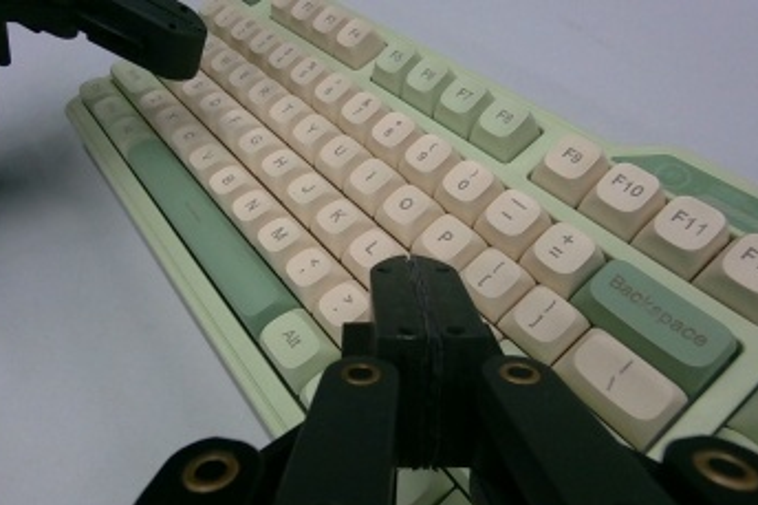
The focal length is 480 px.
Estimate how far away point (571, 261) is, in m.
0.130
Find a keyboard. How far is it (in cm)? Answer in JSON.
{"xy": [338, 155], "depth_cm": 17.5}
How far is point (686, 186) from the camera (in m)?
0.143
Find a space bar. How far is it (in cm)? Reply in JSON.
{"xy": [258, 298], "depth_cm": 15.1}
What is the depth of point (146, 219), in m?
0.190
